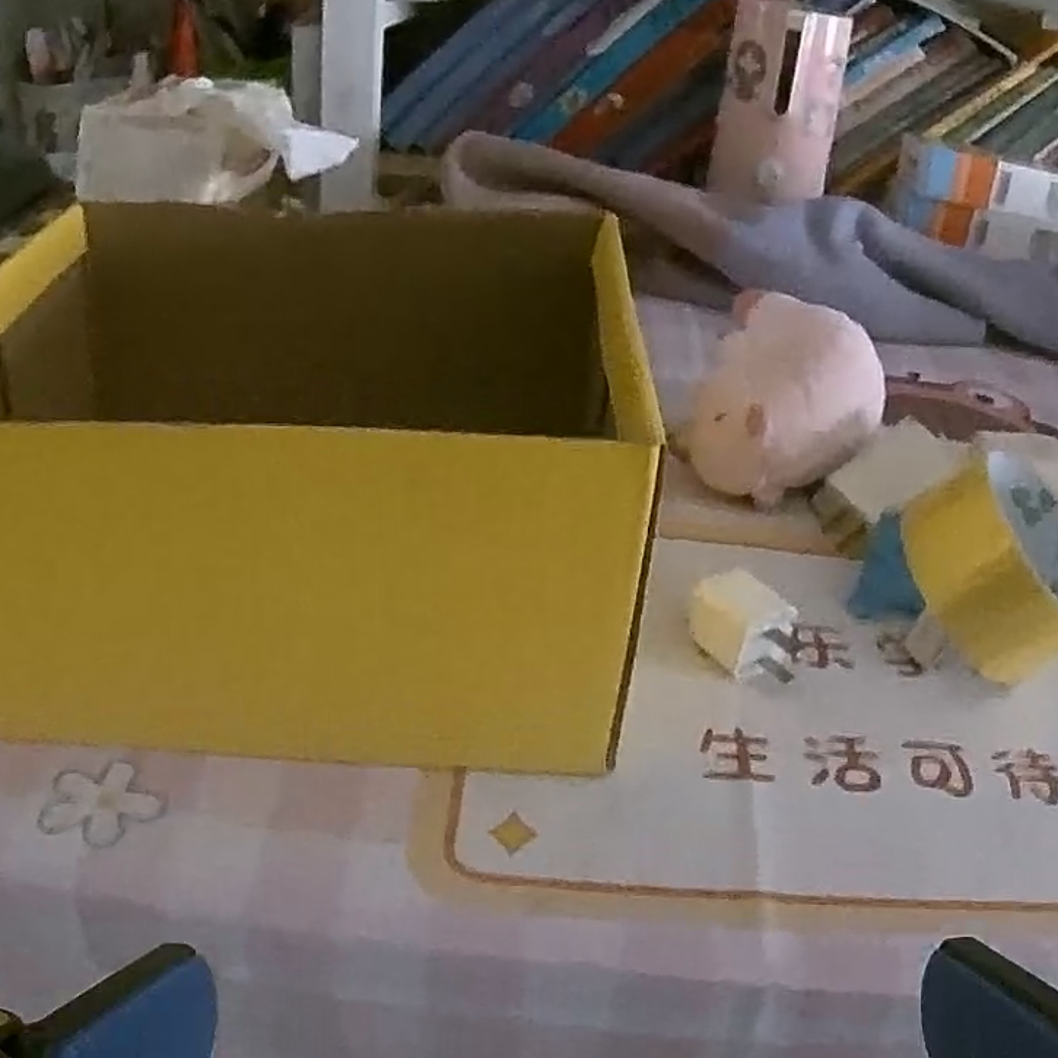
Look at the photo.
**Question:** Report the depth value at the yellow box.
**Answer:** The yellow box sits about 10.7 inches away.

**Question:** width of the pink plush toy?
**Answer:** Close to 3.2 inches.

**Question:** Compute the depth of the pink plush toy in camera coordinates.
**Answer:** Close to 18.2 inches.

